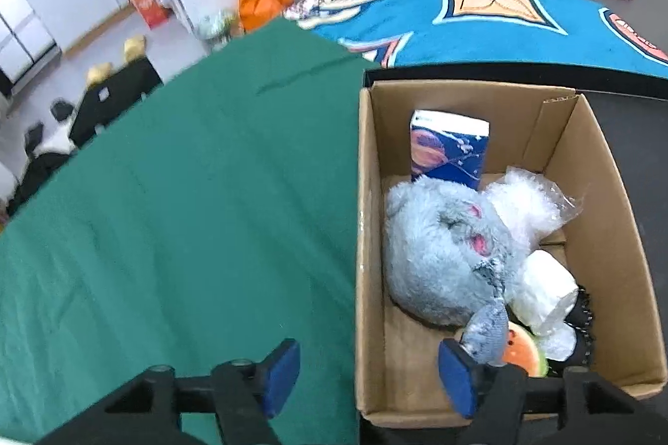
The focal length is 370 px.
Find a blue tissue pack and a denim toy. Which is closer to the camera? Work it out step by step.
Blue tissue pack: at (450, 151), depth ≈ 23.2 cm
Denim toy: at (487, 330), depth ≈ 15.8 cm
Comparison: 15.8 < 23.2
Closer: denim toy
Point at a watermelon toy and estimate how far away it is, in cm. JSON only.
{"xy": [524, 352], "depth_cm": 19.1}
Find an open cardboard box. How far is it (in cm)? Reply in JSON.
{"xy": [619, 235], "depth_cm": 18.0}
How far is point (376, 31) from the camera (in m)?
0.410
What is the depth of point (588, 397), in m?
0.079
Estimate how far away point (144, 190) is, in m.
0.354
